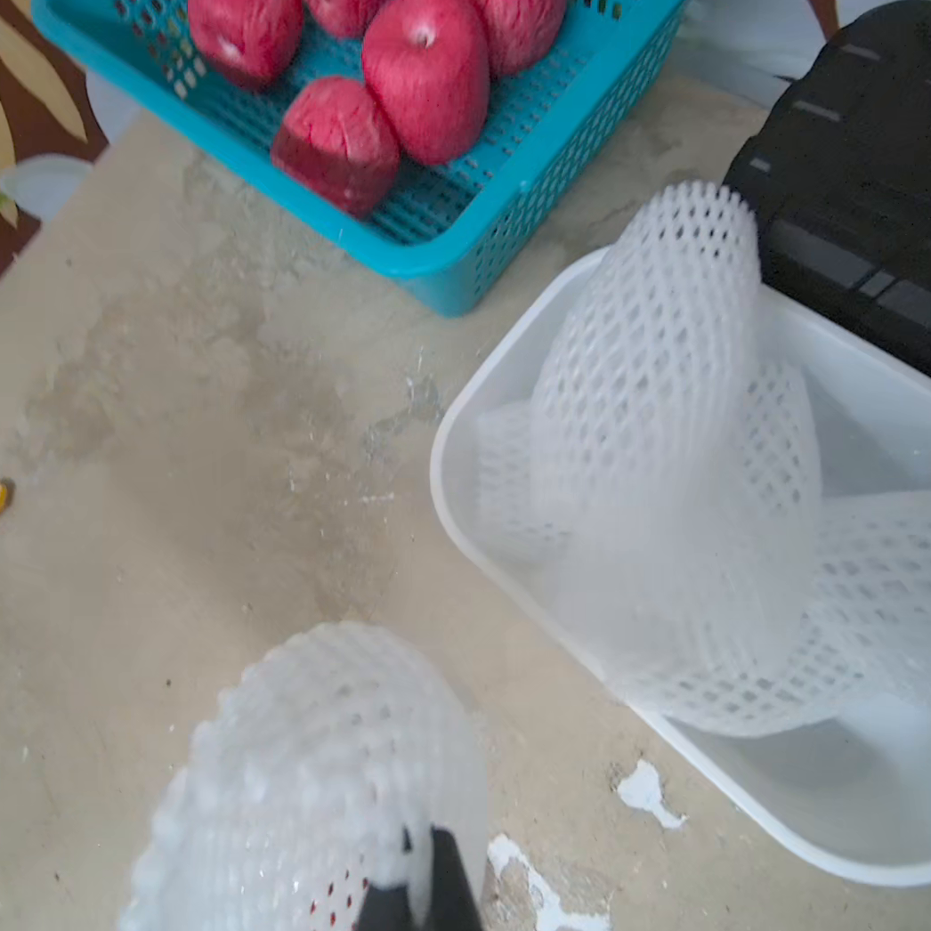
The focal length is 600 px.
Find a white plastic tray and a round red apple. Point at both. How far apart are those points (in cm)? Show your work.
White plastic tray: at (887, 792), depth ≈ 23.7 cm
Round red apple: at (425, 44), depth ≈ 32.8 cm
Offset in the image plane ≈ 38.8 cm
Depth offset = 32.8 - 23.7 = 9.1 cm
Distance = sqrt(offset in the image plane^2 + depth offset^2) = sqrt(38.8^2 + 9.1^2) = 39.9 cm
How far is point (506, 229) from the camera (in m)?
0.310
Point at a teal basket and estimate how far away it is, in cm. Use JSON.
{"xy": [448, 240], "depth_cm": 25.1}
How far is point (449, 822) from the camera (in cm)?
10.3
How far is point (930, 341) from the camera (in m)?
0.239
